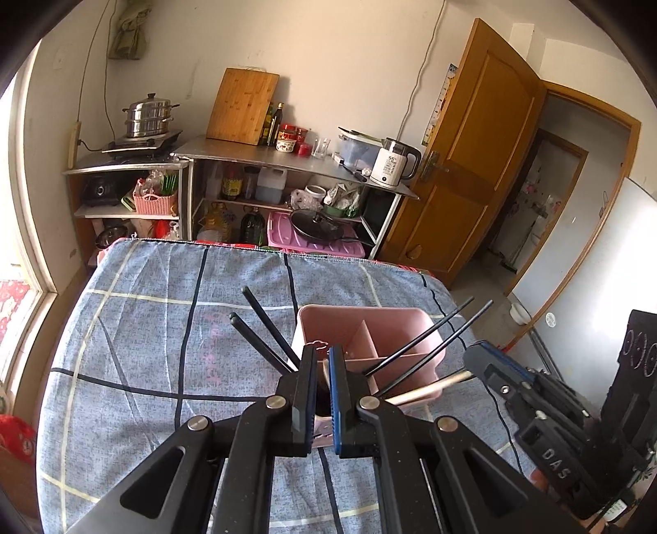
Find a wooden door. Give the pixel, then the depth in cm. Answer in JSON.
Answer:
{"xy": [472, 164], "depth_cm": 119.9}

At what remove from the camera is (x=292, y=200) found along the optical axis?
4.616 feet

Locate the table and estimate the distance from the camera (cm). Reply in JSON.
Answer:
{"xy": [143, 328], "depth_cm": 28.8}

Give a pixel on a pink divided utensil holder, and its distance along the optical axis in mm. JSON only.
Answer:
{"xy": [361, 328], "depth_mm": 257}

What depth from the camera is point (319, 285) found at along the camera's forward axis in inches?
18.29

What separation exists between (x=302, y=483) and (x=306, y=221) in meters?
1.234

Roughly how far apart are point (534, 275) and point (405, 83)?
228.0cm

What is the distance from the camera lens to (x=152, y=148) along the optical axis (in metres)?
0.763

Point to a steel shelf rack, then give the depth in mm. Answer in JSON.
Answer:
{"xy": [287, 164], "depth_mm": 1023}

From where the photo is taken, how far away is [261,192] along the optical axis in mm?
1349

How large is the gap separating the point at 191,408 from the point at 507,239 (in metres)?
3.915

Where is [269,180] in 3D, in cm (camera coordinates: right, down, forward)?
(-31.8, -60.2, 131.1)

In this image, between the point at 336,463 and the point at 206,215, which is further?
the point at 206,215

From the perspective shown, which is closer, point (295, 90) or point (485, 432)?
point (485, 432)

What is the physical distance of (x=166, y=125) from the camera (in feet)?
2.853

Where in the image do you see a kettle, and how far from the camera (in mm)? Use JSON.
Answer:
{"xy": [392, 164], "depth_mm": 1066}

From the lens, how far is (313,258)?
0.524 metres

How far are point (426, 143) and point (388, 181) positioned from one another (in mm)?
637

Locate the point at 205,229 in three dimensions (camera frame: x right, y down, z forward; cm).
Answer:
(-67.4, -32.9, 127.9)

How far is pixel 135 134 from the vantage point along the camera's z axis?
76.3 centimetres

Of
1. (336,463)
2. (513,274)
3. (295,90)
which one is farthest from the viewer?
(513,274)

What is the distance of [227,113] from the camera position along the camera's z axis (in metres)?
1.058
